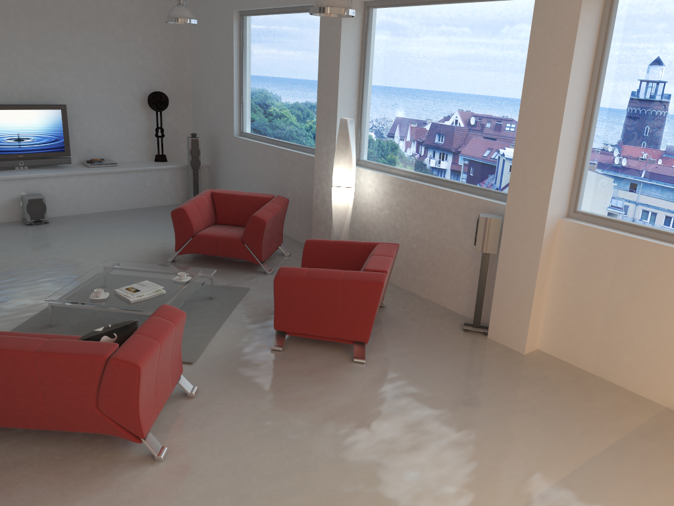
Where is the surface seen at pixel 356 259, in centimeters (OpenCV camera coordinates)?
(19, 7, 557)

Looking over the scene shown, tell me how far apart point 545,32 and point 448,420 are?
3002 millimetres

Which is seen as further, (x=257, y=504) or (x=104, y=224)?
(x=104, y=224)

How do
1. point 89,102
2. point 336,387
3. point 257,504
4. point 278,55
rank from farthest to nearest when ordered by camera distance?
1. point 89,102
2. point 278,55
3. point 336,387
4. point 257,504

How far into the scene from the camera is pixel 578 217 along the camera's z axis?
4814 millimetres

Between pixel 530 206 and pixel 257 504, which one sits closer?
pixel 257 504

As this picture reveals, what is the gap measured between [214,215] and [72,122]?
133 inches

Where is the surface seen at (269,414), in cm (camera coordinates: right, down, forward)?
(-47, 111, 403)

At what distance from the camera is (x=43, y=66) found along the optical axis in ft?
27.8

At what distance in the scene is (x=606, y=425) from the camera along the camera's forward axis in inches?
162

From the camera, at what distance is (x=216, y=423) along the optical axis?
12.8 ft

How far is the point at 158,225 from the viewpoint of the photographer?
8.39 metres

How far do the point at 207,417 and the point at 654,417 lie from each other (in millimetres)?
3201

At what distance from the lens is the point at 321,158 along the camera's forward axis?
698cm

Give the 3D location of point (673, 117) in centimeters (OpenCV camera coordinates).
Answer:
(240, -96, 416)

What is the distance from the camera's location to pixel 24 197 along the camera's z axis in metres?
8.05

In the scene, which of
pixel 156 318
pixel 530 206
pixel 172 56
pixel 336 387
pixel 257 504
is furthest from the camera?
pixel 172 56

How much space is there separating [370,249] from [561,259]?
1.70 m

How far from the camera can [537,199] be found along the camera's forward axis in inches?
187

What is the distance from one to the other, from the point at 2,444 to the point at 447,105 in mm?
4638

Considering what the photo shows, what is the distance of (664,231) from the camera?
170 inches

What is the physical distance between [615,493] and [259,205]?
16.3 feet

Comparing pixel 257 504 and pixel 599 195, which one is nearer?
pixel 257 504
